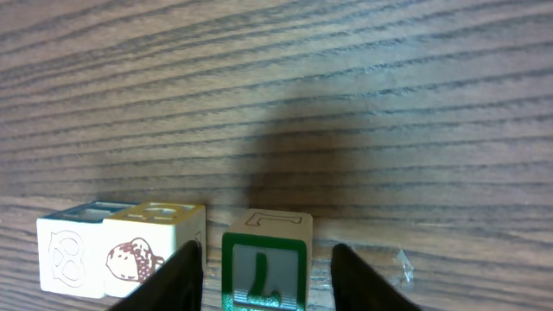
<question>How far into the scene is the green-edged cube at [265, 263], counting from the camera?
Options: 9cm | 97cm | 20cm | 44cm</question>
<answer>9cm</answer>
